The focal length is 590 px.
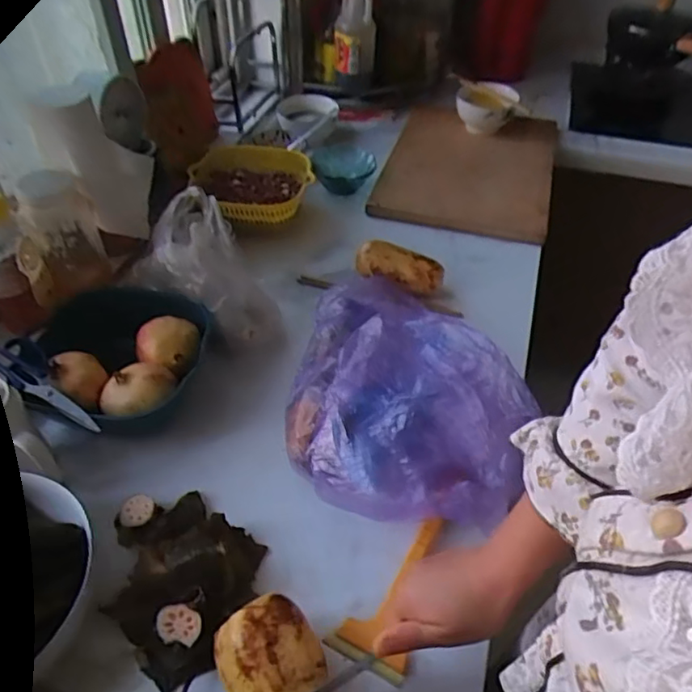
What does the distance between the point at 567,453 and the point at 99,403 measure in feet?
1.59

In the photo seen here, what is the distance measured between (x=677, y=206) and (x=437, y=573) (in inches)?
40.66

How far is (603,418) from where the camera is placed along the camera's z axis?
1.226ft

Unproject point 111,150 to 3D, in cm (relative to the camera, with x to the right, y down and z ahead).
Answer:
(-29.2, -24.3, 72.8)

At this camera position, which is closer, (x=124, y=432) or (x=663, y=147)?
(x=124, y=432)

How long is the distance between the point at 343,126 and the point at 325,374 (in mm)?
697

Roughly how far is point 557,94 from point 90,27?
1.12 m

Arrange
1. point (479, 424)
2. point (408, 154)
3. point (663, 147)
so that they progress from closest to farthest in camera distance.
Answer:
point (479, 424) < point (408, 154) < point (663, 147)

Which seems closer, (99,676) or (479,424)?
(99,676)

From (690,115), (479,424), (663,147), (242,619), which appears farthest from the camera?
(690,115)

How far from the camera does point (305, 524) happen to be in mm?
624

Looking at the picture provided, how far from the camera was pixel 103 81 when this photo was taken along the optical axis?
714mm

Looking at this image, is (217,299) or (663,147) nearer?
(217,299)

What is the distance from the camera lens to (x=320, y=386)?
25.21 inches

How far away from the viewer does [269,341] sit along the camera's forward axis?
2.494ft

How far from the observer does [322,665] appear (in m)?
0.48

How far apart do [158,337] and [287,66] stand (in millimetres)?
682

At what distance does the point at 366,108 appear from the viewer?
1204 millimetres

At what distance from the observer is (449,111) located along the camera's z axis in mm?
1220

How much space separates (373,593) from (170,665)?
0.20 m

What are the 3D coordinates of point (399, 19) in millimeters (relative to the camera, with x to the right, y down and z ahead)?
(106, -642, 1152)

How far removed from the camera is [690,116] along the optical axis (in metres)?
1.34

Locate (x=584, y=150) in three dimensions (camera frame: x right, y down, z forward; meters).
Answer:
(0.474, -0.387, 1.161)
